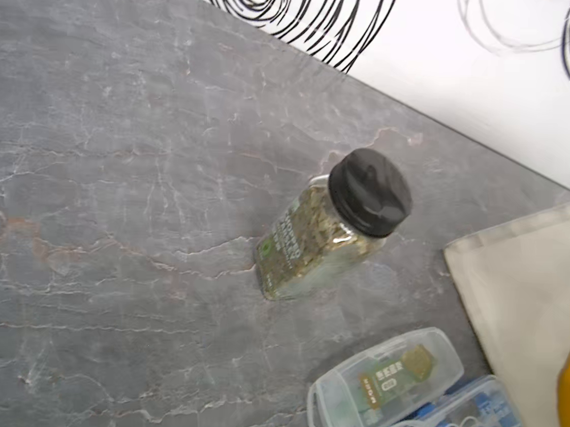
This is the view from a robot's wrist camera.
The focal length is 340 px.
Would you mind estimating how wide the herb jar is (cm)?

4.8 cm.

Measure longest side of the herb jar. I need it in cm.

10.6 cm.

